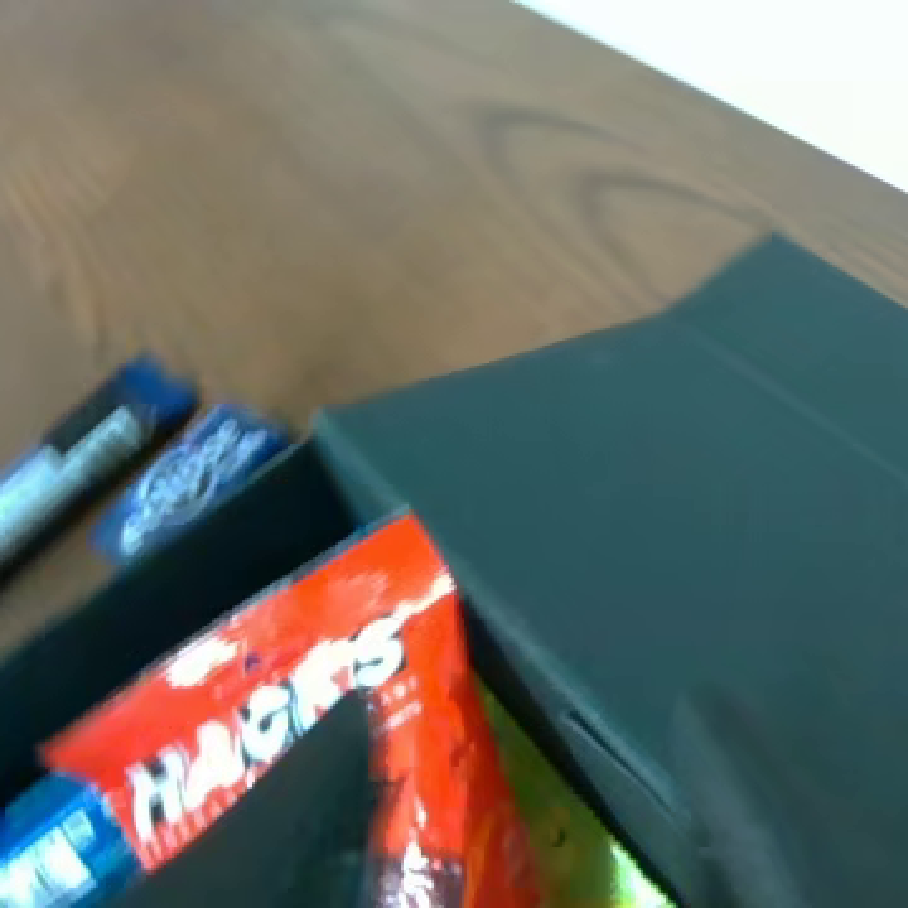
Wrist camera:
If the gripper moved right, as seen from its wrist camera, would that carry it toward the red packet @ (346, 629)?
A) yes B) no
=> B)
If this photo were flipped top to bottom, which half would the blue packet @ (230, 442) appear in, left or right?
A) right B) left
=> B)
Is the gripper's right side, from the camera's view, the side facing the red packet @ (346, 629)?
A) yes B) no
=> B)
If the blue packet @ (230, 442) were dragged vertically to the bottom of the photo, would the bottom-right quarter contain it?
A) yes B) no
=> B)
